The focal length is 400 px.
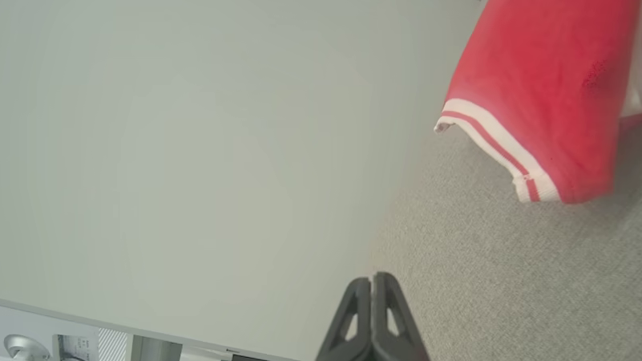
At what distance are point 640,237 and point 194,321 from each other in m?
1.02

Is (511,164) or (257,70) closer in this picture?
(511,164)

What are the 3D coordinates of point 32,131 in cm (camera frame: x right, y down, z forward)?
(-53.8, -8.5, 82.2)

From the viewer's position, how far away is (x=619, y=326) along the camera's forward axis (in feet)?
0.47

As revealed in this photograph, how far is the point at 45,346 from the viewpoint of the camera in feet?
3.75

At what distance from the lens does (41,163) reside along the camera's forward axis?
0.85 meters

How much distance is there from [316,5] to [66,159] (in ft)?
1.84

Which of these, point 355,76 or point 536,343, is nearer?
point 536,343

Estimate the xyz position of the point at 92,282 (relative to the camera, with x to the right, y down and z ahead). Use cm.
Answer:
(-52.9, 23.9, 94.8)

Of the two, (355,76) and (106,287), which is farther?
(106,287)

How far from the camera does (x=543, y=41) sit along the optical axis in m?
0.18

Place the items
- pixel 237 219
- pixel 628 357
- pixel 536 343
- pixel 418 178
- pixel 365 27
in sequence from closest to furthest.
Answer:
pixel 628 357 < pixel 536 343 < pixel 418 178 < pixel 365 27 < pixel 237 219

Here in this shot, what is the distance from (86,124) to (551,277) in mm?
847

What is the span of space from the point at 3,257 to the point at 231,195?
1.746ft

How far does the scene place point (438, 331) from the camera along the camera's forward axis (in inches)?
10.15

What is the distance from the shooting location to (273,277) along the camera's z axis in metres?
0.94

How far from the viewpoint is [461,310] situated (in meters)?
0.24

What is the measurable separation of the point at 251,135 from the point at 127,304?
0.53m

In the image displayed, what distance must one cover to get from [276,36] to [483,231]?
23.59 inches

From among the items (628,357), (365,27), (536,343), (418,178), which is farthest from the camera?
(365,27)

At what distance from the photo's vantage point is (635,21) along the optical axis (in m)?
0.14

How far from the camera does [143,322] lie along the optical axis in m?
0.99

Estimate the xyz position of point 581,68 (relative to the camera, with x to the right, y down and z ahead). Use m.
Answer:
(0.101, -0.044, 0.152)
